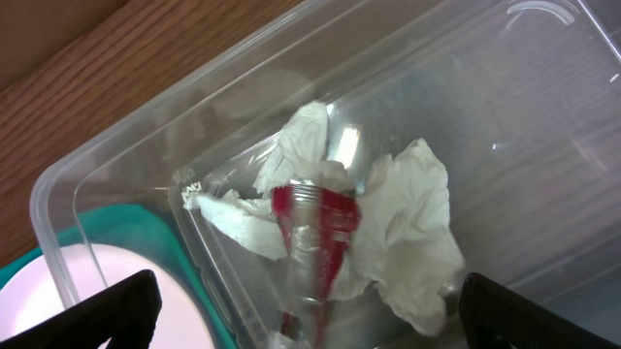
**I'd like the distance from the camera to the spot at pixel (405, 211). Tell me briefly.**
Approximately 176 mm.

**Tell me the distance from the viewpoint to the spot at pixel (471, 203). Tell me briefly.**
Maybe 197 mm.

**Give me the depth of the spot at pixel (605, 110). Answer in a sentence.**
The camera is 188 mm from the spot at pixel (605, 110).

**Quick one: depth of the spot at pixel (595, 285)? Tell me briefly.**
Estimated at 188 mm.

**Compute the depth of the spot at pixel (232, 188) in camera coordinates. Tell me briefly.**
About 217 mm.

**More than 100 mm between the camera and the spot at pixel (145, 249)? Write 1 for yes and 0 for no.**
1

**What's the depth of the spot at pixel (535, 103) in this frame? Tell me briefly.**
Depth: 193 mm.

**If you stretched a string from the spot at pixel (405, 211) straight to the spot at pixel (605, 110), how long would it be? Answer in a sentence.**
They're about 139 mm apart.

